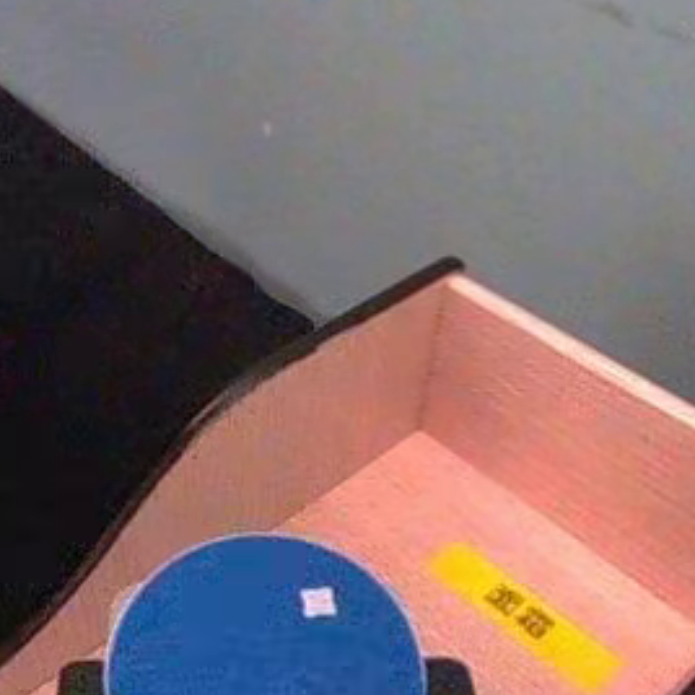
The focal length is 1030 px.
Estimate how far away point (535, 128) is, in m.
0.327
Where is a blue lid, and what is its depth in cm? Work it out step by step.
Location: (265, 667)
Edges: (107, 682), (424, 682)
Span in pixels = 424 - 107 = 317 px
Real span ≈ 4.5 cm
Distance = focal length × real span / span in pixels = 1030 × 4.5 / 317 = 14.6 cm
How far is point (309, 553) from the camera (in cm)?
15.5
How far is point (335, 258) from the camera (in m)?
0.445
